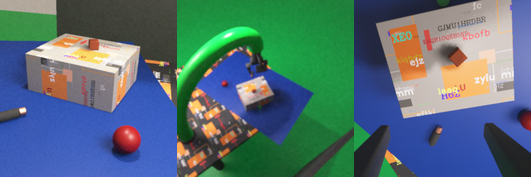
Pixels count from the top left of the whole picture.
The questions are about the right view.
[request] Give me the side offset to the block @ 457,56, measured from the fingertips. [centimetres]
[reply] I'd say 3.3 centimetres to the right.
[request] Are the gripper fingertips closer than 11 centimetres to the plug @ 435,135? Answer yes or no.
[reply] No.
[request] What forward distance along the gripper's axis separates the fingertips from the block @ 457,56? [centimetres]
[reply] 12.6 centimetres in the pointing direction.
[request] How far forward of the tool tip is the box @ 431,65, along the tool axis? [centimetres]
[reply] Roughly 14.7 centimetres.
